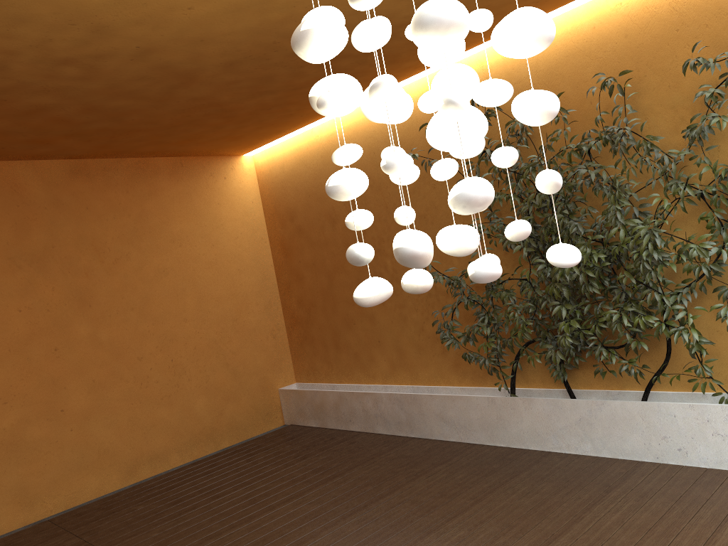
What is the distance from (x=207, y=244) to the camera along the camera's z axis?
6536 mm

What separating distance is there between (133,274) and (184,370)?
1.06m

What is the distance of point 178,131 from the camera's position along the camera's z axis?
5424 mm

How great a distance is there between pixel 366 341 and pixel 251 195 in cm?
215

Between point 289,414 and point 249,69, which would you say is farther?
point 289,414

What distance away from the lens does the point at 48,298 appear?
5440 mm

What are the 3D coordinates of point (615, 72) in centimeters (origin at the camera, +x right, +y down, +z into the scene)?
(162, -129, 406)

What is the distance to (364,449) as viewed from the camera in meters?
5.42

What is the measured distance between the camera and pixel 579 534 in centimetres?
325

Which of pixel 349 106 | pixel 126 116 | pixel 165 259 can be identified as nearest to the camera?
pixel 349 106

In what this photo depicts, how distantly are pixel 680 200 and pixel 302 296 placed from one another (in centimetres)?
407

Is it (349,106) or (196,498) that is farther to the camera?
(196,498)

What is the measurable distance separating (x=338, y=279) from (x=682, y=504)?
3.72m

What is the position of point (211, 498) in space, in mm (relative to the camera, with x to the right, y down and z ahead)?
(-1184, 1752, 4895)

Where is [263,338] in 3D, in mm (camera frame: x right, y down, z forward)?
(-1096, 709, 6869)

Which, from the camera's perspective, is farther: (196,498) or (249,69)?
(196,498)

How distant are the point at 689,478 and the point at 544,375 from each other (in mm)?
1296

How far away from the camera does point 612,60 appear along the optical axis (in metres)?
4.06

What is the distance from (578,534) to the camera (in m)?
3.26

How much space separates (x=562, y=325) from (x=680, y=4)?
204 cm

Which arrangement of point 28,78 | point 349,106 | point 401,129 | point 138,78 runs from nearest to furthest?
point 349,106
point 28,78
point 138,78
point 401,129

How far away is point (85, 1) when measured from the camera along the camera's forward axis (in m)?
2.87

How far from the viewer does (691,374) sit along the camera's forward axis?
13.1ft
